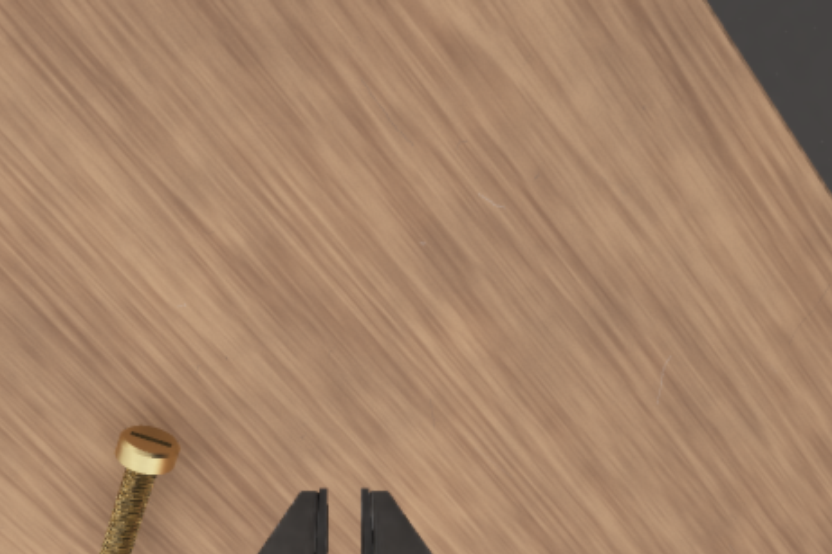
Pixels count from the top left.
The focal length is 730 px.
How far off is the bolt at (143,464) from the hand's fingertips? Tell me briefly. My estimate: 14.3 cm.
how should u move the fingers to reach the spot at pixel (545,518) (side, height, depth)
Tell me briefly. Should be 8.2 cm right, 8.4 cm down and 13.7 cm forward.
